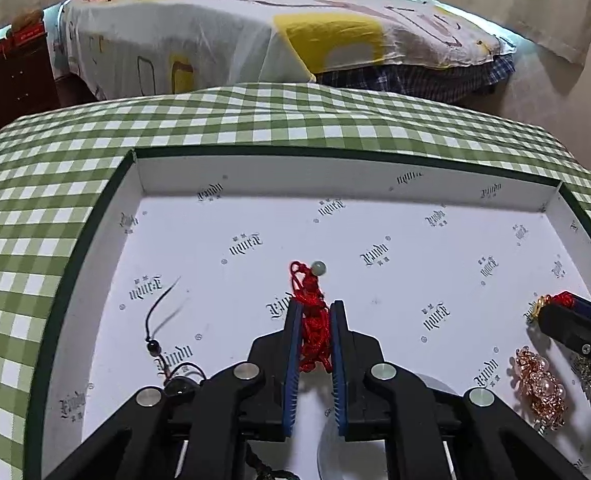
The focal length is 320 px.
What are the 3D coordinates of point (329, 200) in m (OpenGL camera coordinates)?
(0.021, 0.025, -0.198)

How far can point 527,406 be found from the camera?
0.112m

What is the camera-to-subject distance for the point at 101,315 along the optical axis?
5.26 inches

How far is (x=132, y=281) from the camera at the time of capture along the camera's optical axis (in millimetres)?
149

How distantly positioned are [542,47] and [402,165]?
1.577 m

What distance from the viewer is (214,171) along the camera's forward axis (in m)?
0.184

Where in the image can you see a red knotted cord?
(311, 312)

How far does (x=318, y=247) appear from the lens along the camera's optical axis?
0.569 feet

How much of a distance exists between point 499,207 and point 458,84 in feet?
2.669

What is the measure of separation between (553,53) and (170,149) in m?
1.687

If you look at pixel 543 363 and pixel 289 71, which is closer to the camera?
pixel 543 363

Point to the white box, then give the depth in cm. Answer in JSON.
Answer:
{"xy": [424, 189], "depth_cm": 19.9}

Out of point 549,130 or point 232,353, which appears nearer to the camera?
point 232,353

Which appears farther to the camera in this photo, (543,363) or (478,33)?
(478,33)

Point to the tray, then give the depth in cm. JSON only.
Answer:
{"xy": [111, 261], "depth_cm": 14.9}

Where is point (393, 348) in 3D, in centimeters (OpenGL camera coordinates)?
(4.5, -5.1, -13.7)

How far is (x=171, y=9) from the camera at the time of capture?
424mm

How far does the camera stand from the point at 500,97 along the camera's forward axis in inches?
49.19

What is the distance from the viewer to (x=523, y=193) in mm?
202

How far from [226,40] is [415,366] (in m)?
0.439
